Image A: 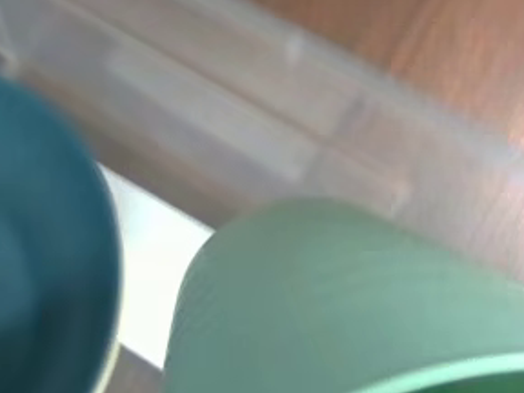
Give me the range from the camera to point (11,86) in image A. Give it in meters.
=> around 0.248 m
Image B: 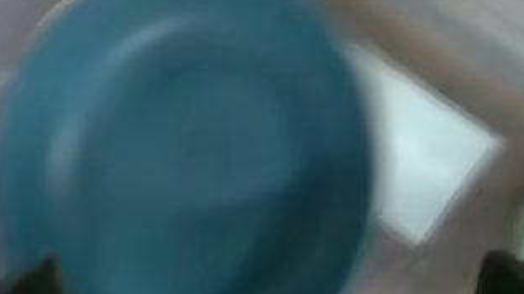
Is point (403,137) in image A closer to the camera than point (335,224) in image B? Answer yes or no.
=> no
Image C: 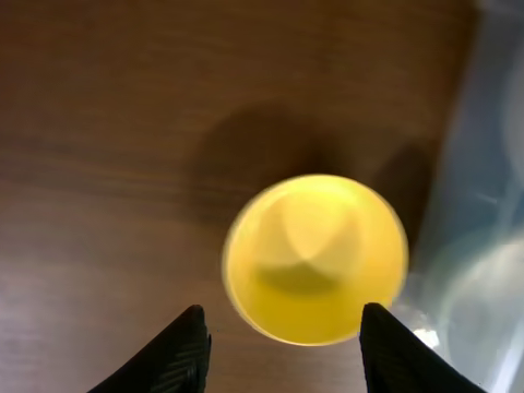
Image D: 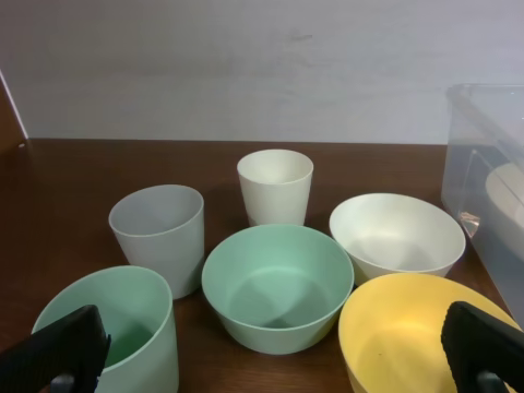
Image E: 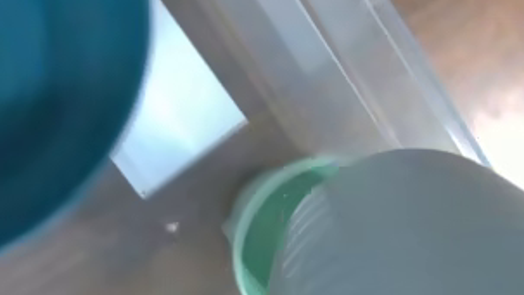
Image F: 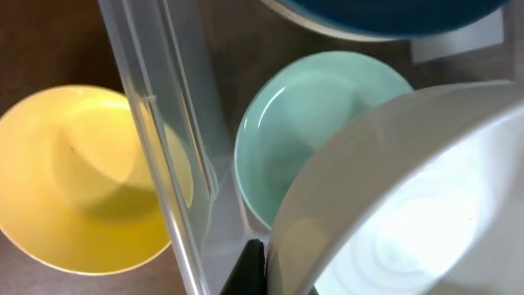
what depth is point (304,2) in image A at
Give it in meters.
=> around 0.335 m
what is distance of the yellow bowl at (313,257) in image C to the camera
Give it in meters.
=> around 0.276 m
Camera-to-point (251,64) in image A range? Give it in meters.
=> around 0.324 m
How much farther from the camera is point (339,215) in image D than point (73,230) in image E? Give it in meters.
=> 0.054 m
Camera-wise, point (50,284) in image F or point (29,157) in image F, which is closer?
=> point (29,157) in image F
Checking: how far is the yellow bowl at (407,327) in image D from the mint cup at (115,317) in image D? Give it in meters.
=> around 0.221 m
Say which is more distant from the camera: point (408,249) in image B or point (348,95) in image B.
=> point (408,249) in image B
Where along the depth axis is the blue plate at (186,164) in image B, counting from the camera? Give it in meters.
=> around 0.313 m
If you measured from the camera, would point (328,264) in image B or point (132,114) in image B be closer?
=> point (328,264) in image B
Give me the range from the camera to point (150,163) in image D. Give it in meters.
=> around 0.578 m
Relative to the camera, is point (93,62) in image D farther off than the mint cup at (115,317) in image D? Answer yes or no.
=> yes
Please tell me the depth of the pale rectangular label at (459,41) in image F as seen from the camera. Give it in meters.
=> around 0.241 m
